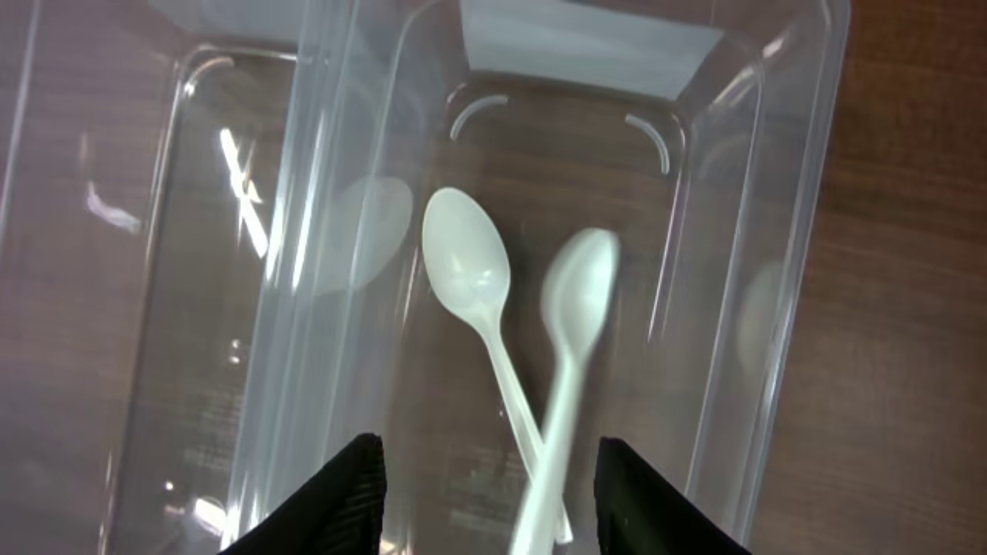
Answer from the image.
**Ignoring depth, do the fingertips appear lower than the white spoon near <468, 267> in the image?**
Yes.

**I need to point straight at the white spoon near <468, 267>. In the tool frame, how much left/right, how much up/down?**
Left 1.0 centimeters, down 2.0 centimeters.

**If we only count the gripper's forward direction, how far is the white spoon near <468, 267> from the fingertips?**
Around 13.7 centimeters.

